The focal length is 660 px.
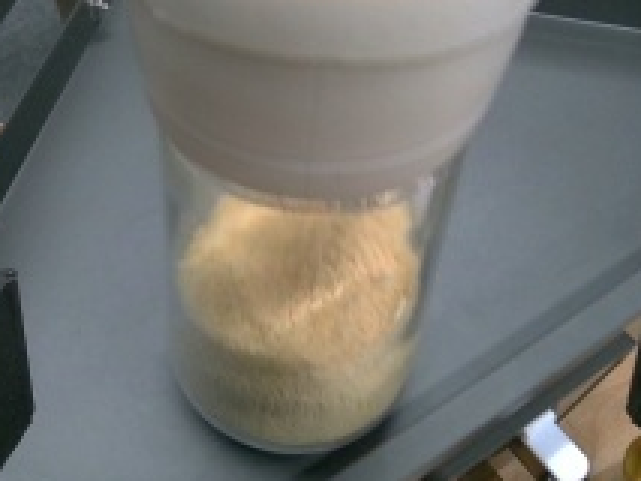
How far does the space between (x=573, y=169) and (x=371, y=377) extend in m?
0.132

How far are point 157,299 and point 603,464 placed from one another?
0.218m

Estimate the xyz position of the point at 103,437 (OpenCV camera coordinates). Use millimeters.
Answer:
(-57, 51, 164)

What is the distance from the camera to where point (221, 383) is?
0.459 feet

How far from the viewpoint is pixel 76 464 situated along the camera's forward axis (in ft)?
0.523

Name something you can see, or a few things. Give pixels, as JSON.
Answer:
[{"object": "jar", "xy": [308, 199]}]

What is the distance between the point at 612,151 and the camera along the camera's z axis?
0.790 feet

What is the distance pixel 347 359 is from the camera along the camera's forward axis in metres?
0.130

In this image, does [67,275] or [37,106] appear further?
[37,106]

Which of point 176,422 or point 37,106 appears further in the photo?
point 37,106

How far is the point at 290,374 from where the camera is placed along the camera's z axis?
131 mm

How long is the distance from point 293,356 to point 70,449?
7.5 centimetres

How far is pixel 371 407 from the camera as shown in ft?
0.488

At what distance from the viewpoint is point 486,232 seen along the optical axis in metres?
0.214

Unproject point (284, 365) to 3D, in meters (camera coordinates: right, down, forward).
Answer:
(-0.007, 0.025, 0.129)

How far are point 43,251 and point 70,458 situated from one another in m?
0.069

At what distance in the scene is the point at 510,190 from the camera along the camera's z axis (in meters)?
0.225

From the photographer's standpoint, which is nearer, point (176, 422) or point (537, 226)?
point (176, 422)
